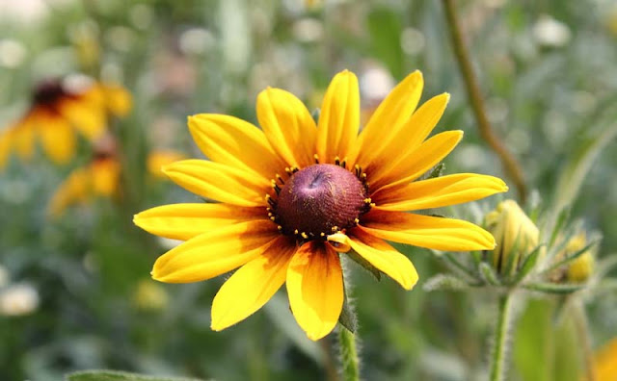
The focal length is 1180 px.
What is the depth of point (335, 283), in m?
0.238
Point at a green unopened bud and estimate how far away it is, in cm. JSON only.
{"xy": [511, 236], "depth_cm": 26.2}
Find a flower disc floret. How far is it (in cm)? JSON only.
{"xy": [320, 201], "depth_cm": 25.9}
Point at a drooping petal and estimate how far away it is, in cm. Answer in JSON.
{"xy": [427, 231], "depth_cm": 23.9}
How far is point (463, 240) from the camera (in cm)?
23.2
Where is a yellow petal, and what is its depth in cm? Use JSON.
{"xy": [439, 191], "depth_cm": 24.4}
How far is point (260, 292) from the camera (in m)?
0.239
